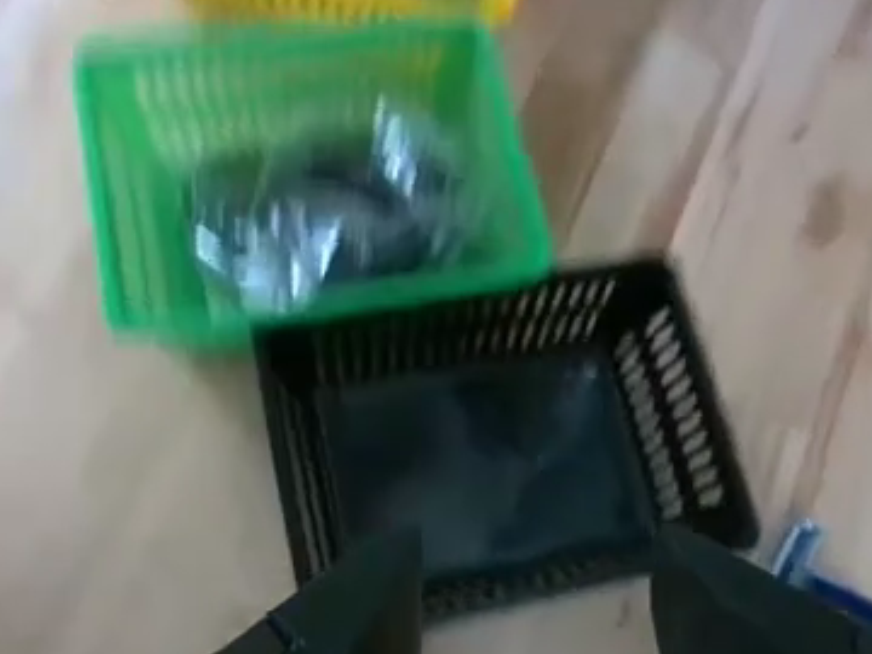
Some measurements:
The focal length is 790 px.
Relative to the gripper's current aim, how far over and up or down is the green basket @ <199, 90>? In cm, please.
11 centimeters left and 8 centimeters up
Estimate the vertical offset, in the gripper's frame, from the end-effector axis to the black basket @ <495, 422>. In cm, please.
5 centimeters down
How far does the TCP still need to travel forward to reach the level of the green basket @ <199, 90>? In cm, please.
22 centimeters
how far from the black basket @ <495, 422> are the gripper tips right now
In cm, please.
21 centimeters
